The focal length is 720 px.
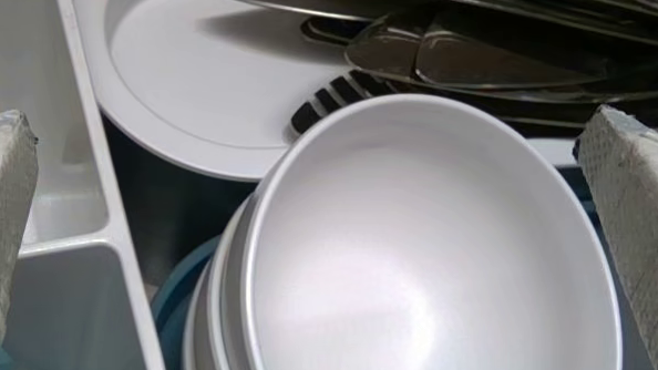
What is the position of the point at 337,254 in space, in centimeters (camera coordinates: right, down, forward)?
(0.2, 2.1, 22.1)

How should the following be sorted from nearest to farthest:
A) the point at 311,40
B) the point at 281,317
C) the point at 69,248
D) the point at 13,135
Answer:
the point at 13,135
the point at 69,248
the point at 281,317
the point at 311,40

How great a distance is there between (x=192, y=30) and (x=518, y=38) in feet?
0.39

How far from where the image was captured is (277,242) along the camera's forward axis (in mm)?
201

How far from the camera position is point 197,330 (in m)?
0.19

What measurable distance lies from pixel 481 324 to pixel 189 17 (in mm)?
150

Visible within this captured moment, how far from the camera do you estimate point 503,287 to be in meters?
0.22

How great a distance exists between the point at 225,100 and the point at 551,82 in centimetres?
11.3

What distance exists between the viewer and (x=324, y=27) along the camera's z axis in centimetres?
28.0

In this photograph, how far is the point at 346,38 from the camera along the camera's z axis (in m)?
0.28

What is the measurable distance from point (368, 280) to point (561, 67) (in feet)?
0.35

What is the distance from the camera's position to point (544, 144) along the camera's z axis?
27.3 cm

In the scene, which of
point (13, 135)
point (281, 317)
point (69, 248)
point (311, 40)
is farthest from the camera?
point (311, 40)

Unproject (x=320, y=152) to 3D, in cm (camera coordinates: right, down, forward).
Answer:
(-0.3, -0.9, 19.0)

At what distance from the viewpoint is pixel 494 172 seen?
8.56 inches

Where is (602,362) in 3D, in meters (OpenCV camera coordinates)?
(0.073, 0.048, 0.206)

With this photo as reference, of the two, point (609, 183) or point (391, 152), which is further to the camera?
point (391, 152)

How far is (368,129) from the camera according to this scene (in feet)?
0.65

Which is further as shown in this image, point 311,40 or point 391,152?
point 311,40

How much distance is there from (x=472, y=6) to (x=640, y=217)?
14.7 cm

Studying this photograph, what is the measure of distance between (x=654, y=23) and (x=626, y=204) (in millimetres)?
184

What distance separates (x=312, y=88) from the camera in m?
0.27
